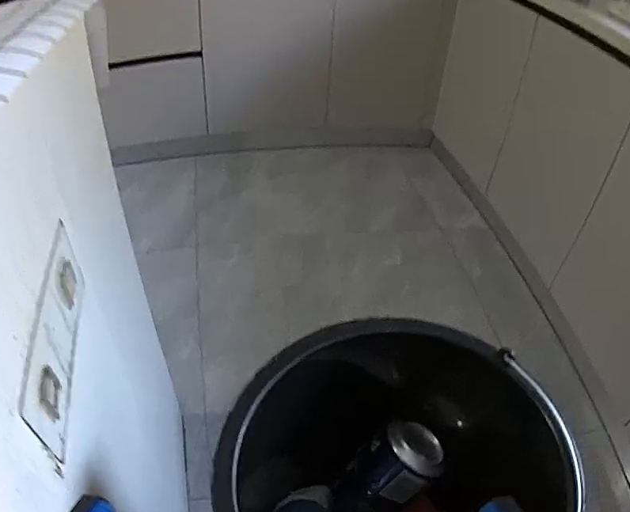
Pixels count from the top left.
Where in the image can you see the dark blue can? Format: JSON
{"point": [389, 467]}
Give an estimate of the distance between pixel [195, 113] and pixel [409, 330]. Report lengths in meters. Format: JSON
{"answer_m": 1.53}
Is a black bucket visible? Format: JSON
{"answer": true}
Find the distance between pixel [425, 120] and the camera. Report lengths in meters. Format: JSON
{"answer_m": 1.86}
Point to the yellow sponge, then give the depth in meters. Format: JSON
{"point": null, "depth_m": null}
